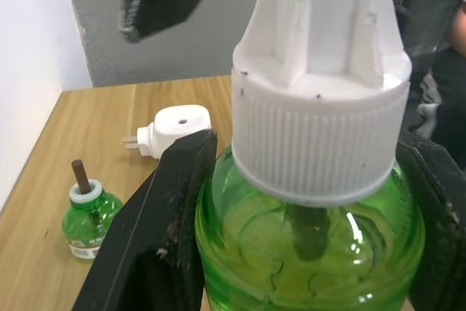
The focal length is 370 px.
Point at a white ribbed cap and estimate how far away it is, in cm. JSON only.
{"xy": [322, 63], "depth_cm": 5.6}
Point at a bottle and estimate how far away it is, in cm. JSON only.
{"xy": [94, 207], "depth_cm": 25.8}
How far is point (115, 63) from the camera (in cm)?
67.5
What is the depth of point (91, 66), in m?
0.662
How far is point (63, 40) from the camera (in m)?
0.539
